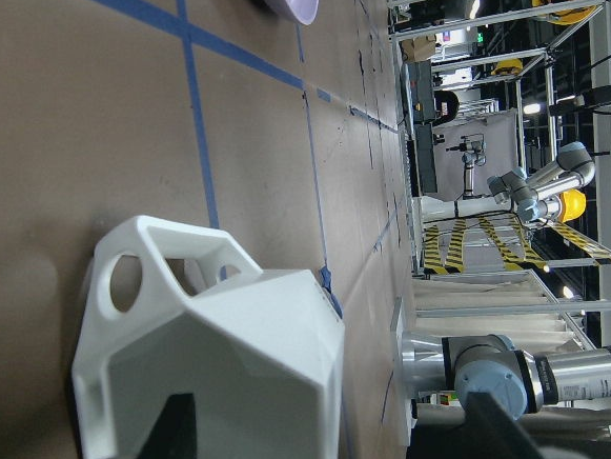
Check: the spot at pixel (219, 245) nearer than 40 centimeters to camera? yes
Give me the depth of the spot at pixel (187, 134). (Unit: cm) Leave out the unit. 23.2
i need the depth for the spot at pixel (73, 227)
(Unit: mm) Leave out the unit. 153
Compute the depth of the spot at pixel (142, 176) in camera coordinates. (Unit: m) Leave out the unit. 0.193
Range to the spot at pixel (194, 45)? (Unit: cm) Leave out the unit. 24.6
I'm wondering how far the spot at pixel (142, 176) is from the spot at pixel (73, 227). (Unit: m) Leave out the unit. 0.045
